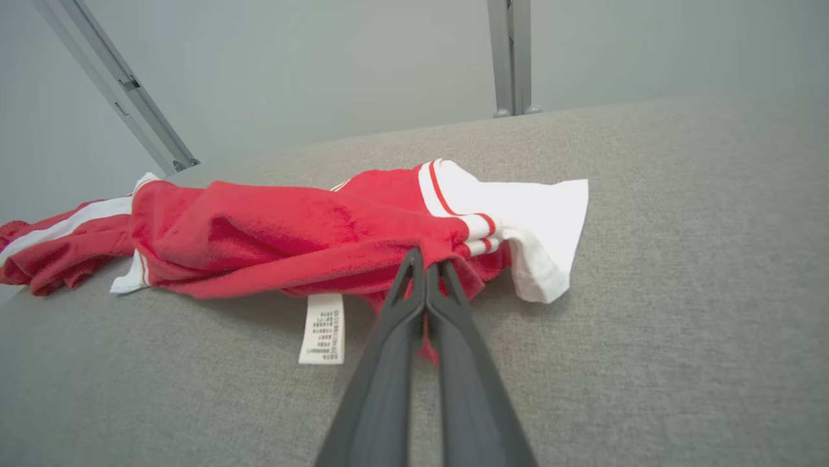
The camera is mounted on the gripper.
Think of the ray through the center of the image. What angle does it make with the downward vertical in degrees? 49 degrees
